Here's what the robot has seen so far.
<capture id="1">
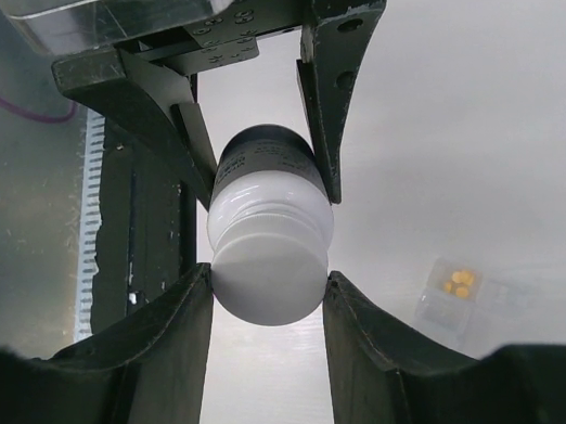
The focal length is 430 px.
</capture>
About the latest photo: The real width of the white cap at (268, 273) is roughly 3.7 cm.
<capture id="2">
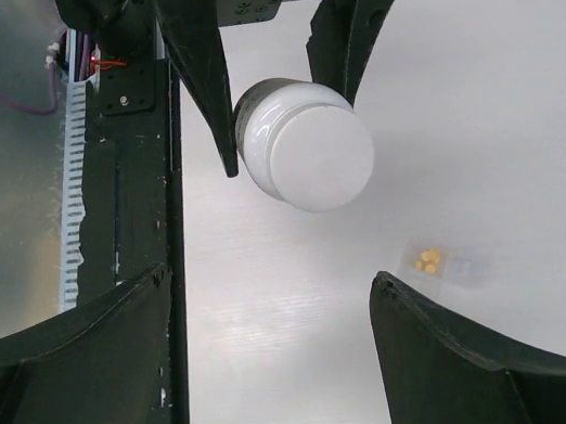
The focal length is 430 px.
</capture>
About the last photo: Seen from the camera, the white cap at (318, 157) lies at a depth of 14.8 cm.
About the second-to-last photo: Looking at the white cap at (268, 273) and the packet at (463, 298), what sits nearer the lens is the white cap.
